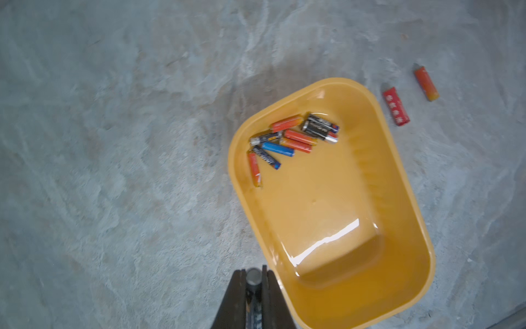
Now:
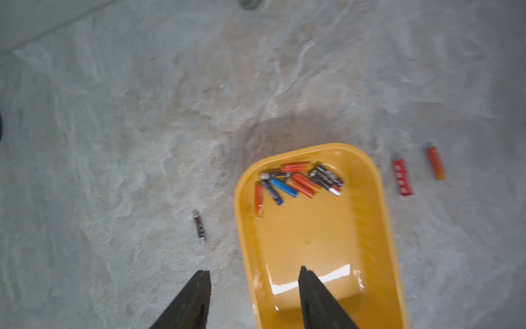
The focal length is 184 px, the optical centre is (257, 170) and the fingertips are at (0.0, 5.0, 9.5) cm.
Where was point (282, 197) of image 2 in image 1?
[278, 160]
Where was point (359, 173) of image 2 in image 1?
[354, 110]
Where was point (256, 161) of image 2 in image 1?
[241, 124]
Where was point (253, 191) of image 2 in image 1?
[246, 161]
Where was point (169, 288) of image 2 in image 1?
[182, 288]
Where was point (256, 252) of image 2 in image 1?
[264, 224]
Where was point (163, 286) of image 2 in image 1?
[175, 288]
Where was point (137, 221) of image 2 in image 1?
[129, 229]
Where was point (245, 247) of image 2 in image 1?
[254, 221]
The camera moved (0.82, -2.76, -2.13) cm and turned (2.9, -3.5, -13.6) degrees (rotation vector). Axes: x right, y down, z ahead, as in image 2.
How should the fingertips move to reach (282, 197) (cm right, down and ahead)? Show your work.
In image 1: (278, 160)
Lens distortion: small, but non-square pixels can throw off triangulation
Depth by eye ≈ 26.4 cm
Right of the camera ≈ 3.6 cm
Down from the camera ≈ 3.7 cm
From the fingertips = (right, down, depth) - fingertips = (3.6, 3.7, 26.4) - (0.0, 5.0, 9.5) = (3.6, -1.3, 16.9) cm
Would closing now pinch that exact spot? no
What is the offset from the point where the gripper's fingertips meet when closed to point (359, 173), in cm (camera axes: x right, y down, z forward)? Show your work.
In image 1: (354, 110)
Lens distortion: small, but non-square pixels can throw off triangulation
Depth by eye ≈ 22.7 cm
Right of the camera = (x - centre x) × depth / focal length = (359 - 257) × 22.7 / 184 = 12.6 cm
Down from the camera = (y - centre y) × depth / focal length = (173 - 170) × 22.7 / 184 = 0.4 cm
From the fingertips = (right, down, depth) - fingertips = (12.6, 0.4, 22.7) - (0.0, 5.0, 9.5) = (12.6, -4.6, 13.2) cm
Would closing now pinch that exact spot? no
